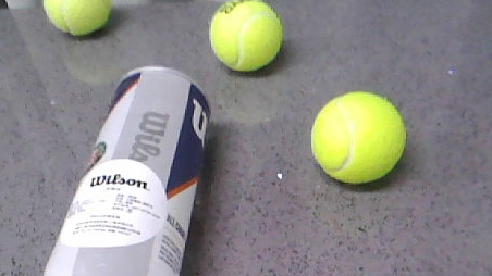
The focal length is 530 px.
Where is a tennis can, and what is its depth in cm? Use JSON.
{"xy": [128, 212], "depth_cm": 30.5}
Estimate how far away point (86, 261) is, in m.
0.28
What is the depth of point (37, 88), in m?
0.52
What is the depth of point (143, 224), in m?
0.30
